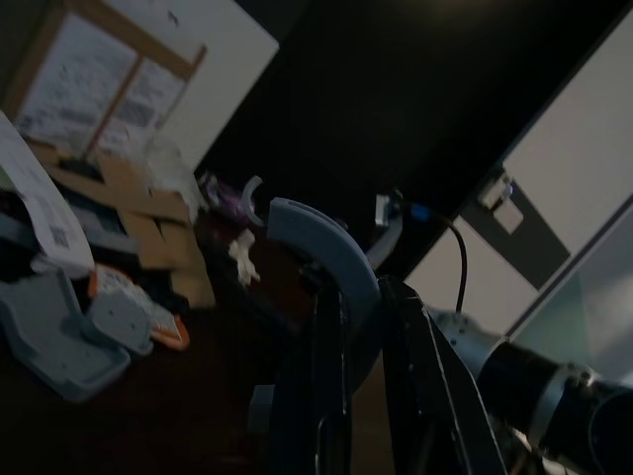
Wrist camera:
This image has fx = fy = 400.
**Question:** depth of point (103,346)
I need it in cm. Leave out the unit.
**Answer:** 26.2

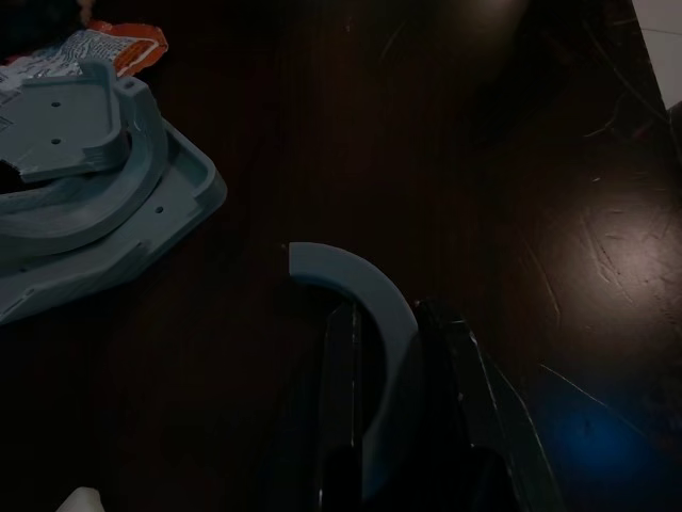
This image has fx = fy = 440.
**Question:** depth of point (599,28)
I need it in cm. Leave out the unit.
**Answer:** 17.0

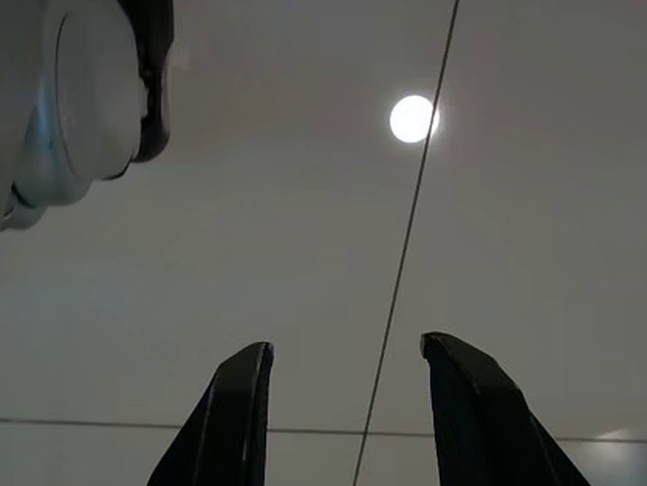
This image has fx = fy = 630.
**Question:** depth of point (404,160)
I need it in cm. Leave out the unit.
**Answer:** 62.1

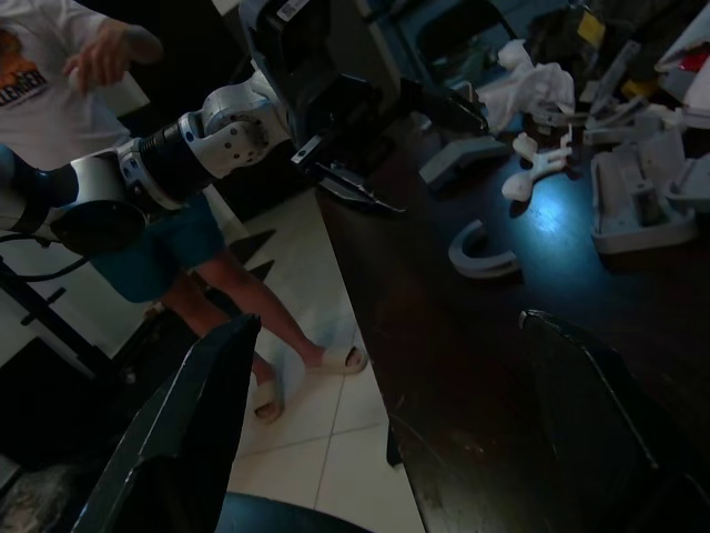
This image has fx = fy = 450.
**Question:** depth of point (596,411)
I need it in cm. Leave out the unit.
**Answer:** 7.7

